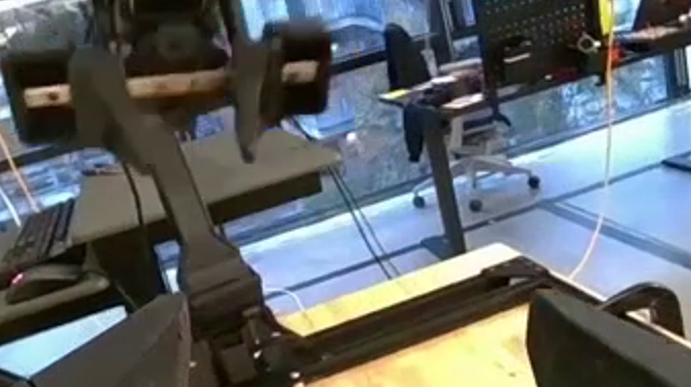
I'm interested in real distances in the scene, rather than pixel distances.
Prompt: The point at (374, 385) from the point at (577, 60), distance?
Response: Roughly 7.2 ft.

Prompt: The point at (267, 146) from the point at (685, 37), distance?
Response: Roughly 7.2 ft.

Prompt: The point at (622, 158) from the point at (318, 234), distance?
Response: Roughly 6.0 ft.

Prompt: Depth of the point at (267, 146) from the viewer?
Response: Roughly 4.4 ft.

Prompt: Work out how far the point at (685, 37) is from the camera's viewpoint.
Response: Roughly 9.2 ft.

